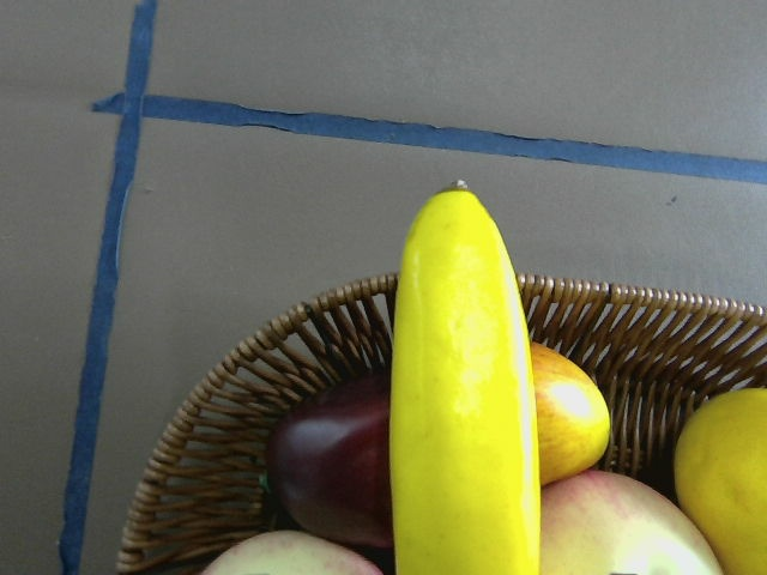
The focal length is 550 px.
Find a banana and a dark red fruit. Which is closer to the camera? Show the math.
Banana: pixel (461, 431), depth ≈ 13.9 cm
Dark red fruit: pixel (328, 448), depth ≈ 18.0 cm
Comparison: 13.9 < 18.0
Closer to the camera: banana
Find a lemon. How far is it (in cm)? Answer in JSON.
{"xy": [720, 458], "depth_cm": 18.0}
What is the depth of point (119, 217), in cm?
24.2
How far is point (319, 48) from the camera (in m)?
0.249
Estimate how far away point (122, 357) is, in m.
0.238
